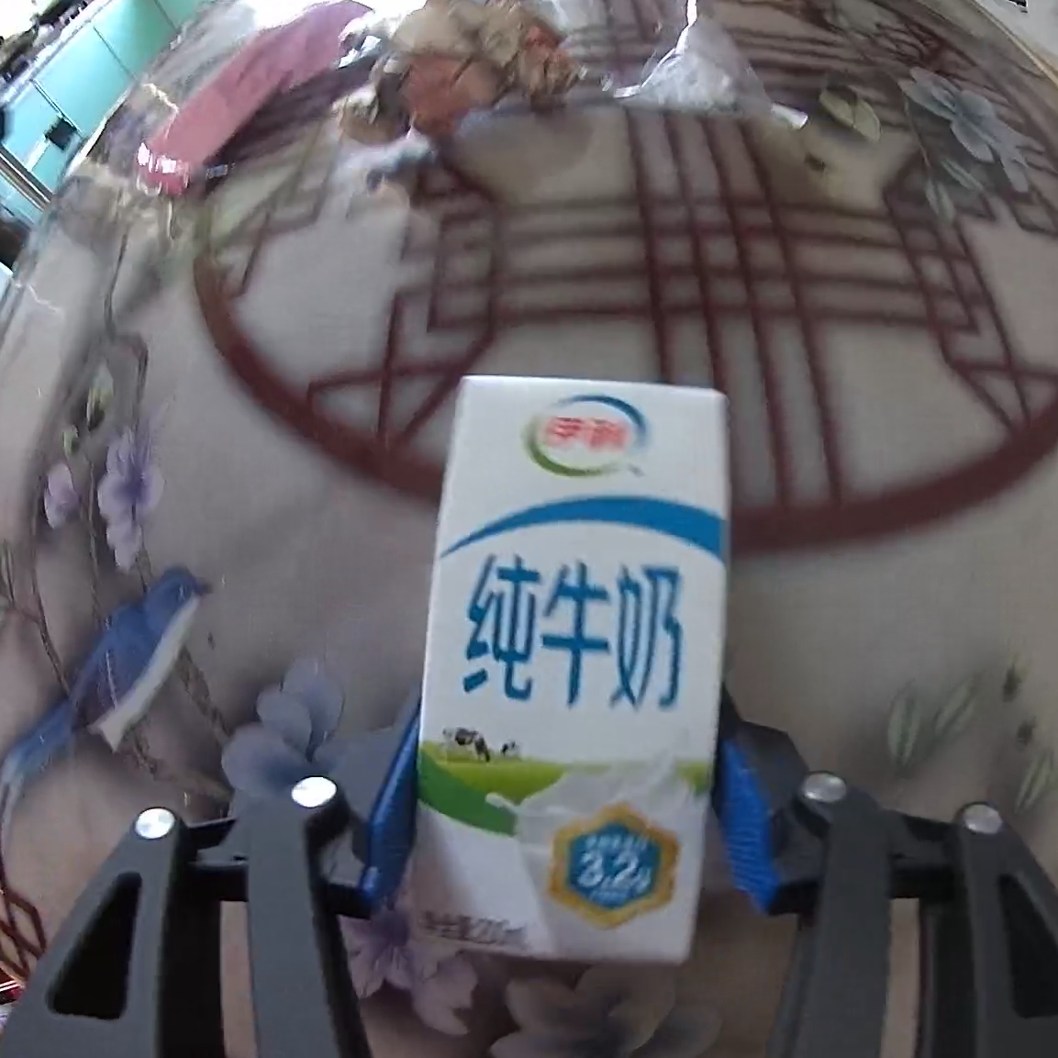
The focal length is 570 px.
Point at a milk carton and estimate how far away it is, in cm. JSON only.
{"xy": [573, 661], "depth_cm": 9.3}
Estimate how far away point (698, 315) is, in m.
0.148
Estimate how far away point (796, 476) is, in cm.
13.6
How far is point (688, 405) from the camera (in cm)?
10.3
